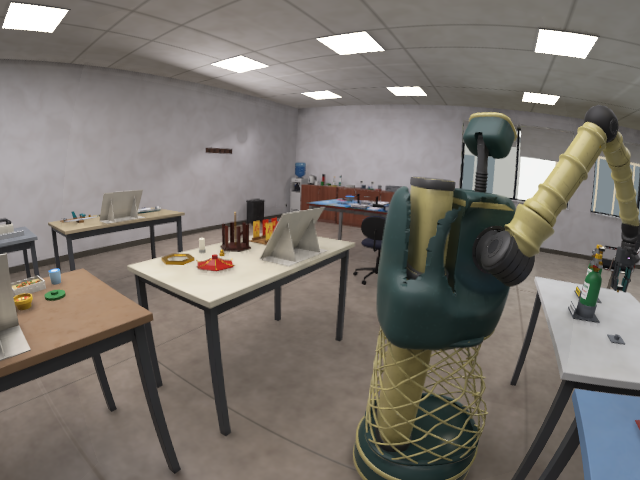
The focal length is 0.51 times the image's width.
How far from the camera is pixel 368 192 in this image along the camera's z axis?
6.931 meters

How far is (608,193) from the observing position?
17301 mm

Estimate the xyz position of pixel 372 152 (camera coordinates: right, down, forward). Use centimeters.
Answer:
(119.1, -198.5, 722.0)

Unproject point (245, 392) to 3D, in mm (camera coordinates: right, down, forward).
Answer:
(-432, 885, 1736)

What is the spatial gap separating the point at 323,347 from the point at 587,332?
174.0 cm

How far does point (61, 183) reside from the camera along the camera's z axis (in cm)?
349.6

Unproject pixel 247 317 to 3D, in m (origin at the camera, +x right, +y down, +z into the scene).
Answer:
(-0.618, 0.660, 2.705)

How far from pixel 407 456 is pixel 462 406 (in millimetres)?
470

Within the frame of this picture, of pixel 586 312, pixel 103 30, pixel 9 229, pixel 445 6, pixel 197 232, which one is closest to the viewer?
pixel 586 312

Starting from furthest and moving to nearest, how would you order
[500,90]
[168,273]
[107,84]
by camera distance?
[500,90] → [107,84] → [168,273]

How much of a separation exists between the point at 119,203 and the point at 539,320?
4173 millimetres

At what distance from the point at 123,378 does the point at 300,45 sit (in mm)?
3868

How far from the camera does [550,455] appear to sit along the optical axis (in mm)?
1125

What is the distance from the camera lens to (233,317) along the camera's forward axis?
268.3 centimetres

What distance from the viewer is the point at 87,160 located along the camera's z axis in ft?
12.432

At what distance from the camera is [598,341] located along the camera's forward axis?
34.97 inches

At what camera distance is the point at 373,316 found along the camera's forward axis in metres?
2.846

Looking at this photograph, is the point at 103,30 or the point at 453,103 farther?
the point at 453,103

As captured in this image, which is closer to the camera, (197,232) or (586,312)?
(586,312)

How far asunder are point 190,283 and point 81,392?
112.0 centimetres

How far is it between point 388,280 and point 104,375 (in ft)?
4.846

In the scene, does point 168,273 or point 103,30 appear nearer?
point 168,273

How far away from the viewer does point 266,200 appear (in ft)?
24.729
